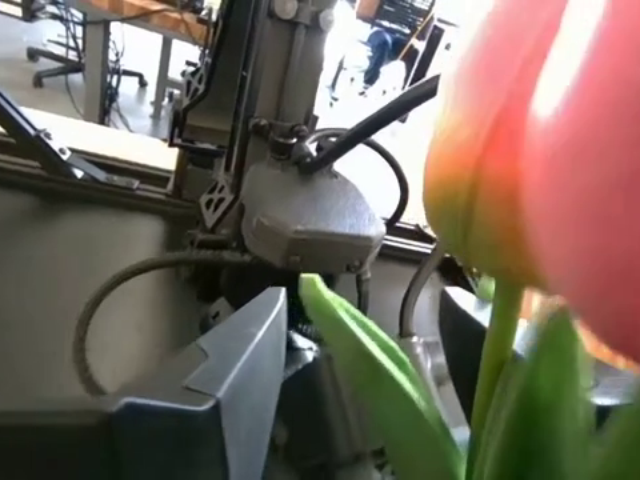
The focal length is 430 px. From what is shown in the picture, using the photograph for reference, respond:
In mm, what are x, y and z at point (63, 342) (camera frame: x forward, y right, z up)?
(340, -199, -79)

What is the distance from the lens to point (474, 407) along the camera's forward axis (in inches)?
3.37

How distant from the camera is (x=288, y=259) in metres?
0.171

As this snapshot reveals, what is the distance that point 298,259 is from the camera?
0.562 ft

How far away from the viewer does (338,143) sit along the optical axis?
0.187 meters

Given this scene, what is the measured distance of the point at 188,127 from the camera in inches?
17.08

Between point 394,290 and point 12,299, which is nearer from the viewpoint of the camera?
point 12,299

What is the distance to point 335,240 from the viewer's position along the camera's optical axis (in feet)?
0.563

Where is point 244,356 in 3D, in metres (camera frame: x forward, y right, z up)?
(0.068, -0.012, -0.018)

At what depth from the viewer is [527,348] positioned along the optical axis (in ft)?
0.232

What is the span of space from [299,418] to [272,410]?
8.8 cm

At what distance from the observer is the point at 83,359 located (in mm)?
331

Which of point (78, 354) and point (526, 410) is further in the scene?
point (78, 354)

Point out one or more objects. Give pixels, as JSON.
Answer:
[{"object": "leaf", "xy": [375, 380]}]

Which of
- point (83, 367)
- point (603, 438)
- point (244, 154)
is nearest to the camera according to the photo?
point (603, 438)

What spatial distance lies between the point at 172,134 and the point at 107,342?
218mm

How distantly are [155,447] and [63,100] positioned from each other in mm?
2736

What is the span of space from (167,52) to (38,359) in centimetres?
254.9
